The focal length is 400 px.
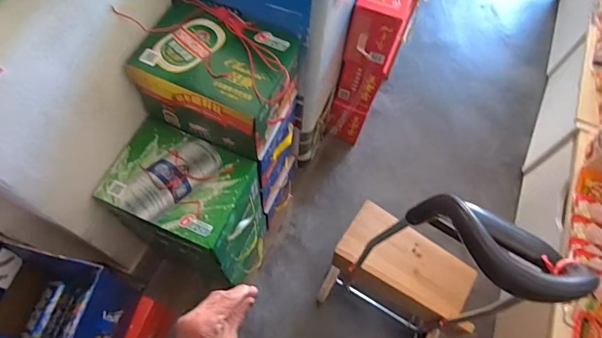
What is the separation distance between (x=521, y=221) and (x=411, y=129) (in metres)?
0.489

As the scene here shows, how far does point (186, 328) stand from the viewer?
0.422 metres

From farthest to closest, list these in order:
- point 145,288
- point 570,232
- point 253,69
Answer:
point 145,288 > point 570,232 > point 253,69

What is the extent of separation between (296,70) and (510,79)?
1.206m

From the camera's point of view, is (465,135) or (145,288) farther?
(465,135)

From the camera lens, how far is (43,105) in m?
0.613

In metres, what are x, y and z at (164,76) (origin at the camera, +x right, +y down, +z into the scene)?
(-0.252, -0.170, 0.731)

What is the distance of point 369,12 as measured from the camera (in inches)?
39.18

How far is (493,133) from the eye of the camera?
153.9 centimetres

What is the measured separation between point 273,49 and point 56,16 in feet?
1.207

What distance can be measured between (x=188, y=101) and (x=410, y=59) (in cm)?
115.8

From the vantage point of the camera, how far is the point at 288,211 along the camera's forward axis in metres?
1.387

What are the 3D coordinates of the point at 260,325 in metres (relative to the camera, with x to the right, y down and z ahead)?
(-0.123, 0.466, 1.235)

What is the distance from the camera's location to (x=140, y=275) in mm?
1252

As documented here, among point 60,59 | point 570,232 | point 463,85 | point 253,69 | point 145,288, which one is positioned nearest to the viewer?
point 60,59

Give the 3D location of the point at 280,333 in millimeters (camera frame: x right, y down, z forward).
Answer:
(-63, 490, 1238)

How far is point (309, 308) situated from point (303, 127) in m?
0.561

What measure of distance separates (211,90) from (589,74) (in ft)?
3.811

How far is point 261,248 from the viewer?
1.241m

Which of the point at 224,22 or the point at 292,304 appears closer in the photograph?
the point at 224,22

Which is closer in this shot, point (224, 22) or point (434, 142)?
point (224, 22)

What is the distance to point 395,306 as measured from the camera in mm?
1176

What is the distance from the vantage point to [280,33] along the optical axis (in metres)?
0.817
